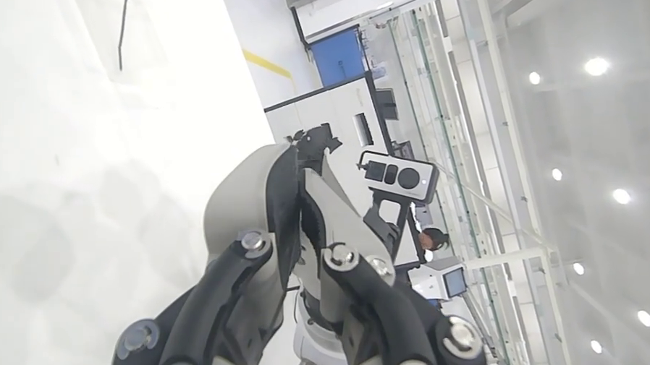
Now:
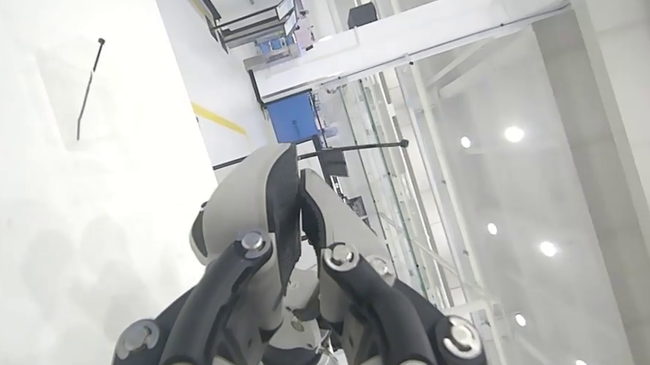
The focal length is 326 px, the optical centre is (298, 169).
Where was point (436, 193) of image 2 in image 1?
[495, 135]
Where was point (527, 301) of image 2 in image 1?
[589, 250]
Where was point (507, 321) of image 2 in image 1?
[563, 269]
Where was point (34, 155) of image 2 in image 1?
[71, 85]
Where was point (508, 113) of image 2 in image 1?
[592, 41]
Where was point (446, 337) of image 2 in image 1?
on the gripper
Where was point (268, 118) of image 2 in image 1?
[313, 60]
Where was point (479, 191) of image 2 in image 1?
[547, 133]
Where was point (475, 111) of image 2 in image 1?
[551, 40]
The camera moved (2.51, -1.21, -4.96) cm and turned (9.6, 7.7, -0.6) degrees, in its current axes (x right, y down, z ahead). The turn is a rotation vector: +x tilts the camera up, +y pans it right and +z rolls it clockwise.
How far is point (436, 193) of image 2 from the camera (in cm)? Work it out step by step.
Match in image 1: (495, 135)
Lens distortion: small
Corrected for the turn = (495, 135) rotated by (-9.6, -7.7, 0.6) degrees = (439, 192)
Parallax in x = 439 - 436 = 3 px, too small to triangulate
Depth ≈ 473.1 cm
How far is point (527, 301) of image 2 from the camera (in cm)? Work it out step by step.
Match in image 1: (589, 250)
Lens distortion: small
Corrected for the turn = (589, 250) rotated by (-9.6, -7.7, 0.6) degrees = (530, 302)
Parallax in x = 530 - 527 = 3 px, too small to triangulate
Depth ≈ 379.9 cm
